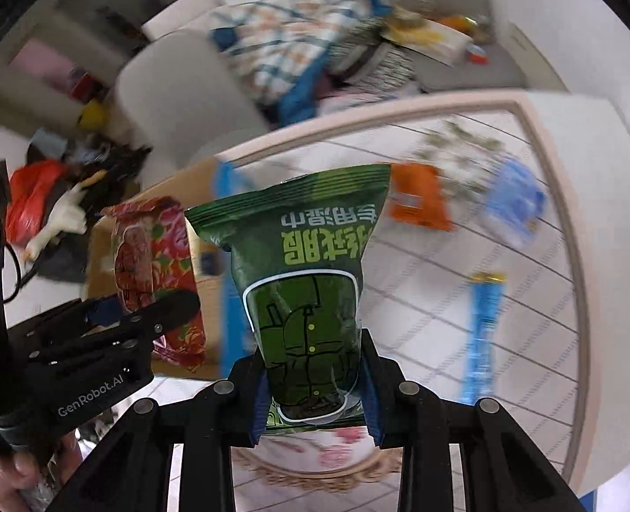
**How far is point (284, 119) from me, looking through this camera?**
approx. 82.0 centimetres

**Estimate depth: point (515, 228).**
approx. 24.5 centimetres

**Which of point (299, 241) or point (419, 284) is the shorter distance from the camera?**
point (299, 241)

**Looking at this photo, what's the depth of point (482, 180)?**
approx. 28.7 centimetres

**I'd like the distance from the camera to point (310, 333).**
approx. 9.2 centimetres

